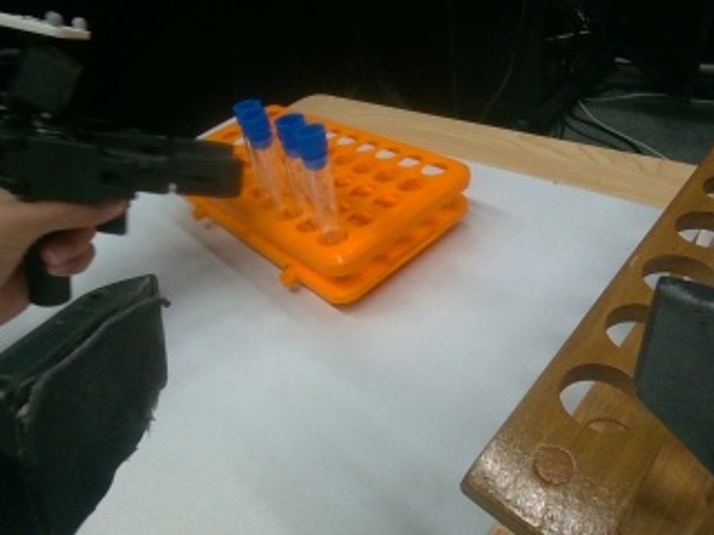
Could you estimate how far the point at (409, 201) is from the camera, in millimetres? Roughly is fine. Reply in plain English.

The point at (409, 201) sits about 299 mm away.

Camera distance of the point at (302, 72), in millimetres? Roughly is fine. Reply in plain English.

About 1490 mm from the camera.

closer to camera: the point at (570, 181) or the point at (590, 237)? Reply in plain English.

the point at (590, 237)

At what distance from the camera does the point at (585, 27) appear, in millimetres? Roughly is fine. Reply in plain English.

The point at (585, 27) sits about 1651 mm away.

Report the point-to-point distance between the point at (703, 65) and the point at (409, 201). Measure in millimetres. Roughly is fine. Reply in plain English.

2005 mm or so.

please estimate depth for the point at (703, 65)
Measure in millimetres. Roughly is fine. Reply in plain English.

The depth is 1743 mm.

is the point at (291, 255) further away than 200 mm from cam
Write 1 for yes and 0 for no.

1

